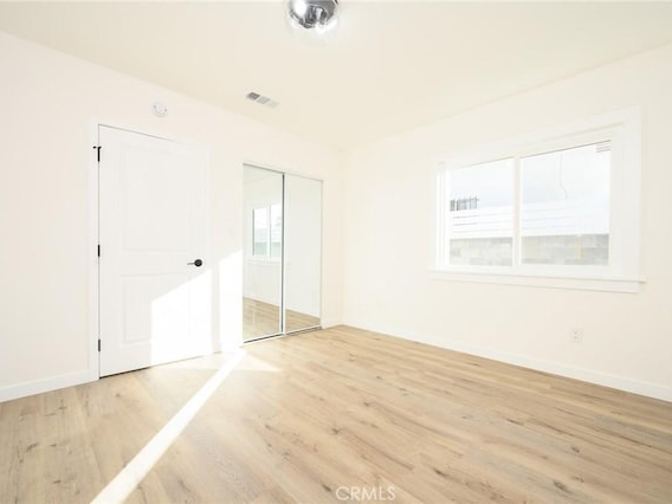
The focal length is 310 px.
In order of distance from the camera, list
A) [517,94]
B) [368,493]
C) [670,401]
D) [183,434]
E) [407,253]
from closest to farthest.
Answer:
[368,493]
[183,434]
[670,401]
[517,94]
[407,253]

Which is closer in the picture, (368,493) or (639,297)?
(368,493)

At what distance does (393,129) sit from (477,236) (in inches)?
67.6

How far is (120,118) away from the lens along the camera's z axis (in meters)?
2.74

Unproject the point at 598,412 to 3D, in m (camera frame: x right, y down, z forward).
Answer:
(1.83, 1.12, 2.12)

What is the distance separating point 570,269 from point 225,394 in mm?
3176

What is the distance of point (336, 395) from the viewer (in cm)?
236

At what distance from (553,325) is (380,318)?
203 cm

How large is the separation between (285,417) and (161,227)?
6.94 ft

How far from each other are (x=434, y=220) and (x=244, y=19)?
2.70 metres

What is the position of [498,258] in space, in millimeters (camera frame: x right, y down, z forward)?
(1750, 70, 3277)

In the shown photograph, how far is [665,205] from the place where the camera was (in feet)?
7.63

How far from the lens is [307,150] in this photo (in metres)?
4.25

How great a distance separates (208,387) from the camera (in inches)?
98.8

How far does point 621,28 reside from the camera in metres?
2.15

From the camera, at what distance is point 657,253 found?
235cm

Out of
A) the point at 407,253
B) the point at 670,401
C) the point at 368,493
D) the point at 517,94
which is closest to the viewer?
the point at 368,493

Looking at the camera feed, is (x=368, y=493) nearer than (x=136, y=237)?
Yes

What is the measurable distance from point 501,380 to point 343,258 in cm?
272

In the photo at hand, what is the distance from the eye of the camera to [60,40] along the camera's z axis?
233cm

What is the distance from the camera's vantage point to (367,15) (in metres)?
2.05

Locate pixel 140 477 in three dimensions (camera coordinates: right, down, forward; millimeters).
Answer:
(-949, 1094, 1494)

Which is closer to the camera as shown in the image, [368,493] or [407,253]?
[368,493]
